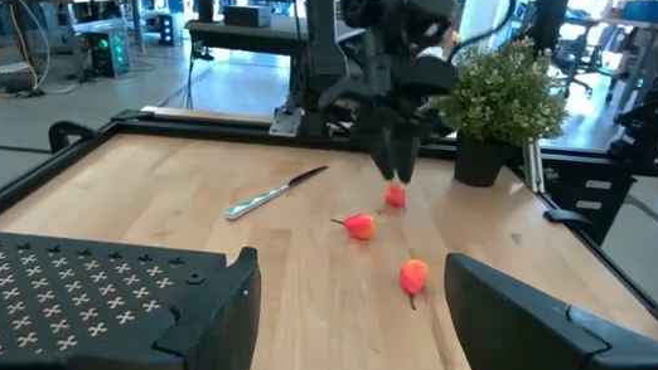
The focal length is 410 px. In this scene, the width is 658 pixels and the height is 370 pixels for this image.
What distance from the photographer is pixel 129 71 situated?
4863 millimetres

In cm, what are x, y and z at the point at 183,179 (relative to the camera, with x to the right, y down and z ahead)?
(-21.4, -0.8, 59.1)

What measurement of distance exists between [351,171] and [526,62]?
0.964 ft

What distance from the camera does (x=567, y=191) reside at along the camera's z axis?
0.779 meters

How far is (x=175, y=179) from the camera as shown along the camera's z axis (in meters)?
0.589

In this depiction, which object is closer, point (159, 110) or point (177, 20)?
point (159, 110)

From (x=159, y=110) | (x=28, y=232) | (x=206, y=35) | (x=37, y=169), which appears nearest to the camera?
(x=28, y=232)

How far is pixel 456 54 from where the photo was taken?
0.611 metres

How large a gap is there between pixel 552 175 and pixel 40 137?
3.287 m

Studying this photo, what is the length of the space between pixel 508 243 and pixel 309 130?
40.3cm

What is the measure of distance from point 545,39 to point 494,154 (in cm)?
20.3

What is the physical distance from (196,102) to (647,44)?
166.53 inches

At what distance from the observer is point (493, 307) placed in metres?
0.082

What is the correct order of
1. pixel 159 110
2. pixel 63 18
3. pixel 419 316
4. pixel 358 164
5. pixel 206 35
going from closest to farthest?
pixel 419 316 → pixel 358 164 → pixel 159 110 → pixel 206 35 → pixel 63 18

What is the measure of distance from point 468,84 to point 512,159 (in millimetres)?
221

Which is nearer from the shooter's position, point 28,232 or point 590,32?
point 28,232

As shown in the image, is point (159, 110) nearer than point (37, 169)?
No

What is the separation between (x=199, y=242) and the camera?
0.454 metres

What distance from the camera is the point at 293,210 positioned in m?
0.539

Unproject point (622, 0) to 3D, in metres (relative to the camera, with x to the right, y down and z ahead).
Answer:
(2.836, -1.789, 4.091)

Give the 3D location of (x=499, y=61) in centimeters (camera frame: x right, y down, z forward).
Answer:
(23.5, -17.1, 57.5)

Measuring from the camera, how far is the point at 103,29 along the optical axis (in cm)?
458.4

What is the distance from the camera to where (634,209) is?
2671mm
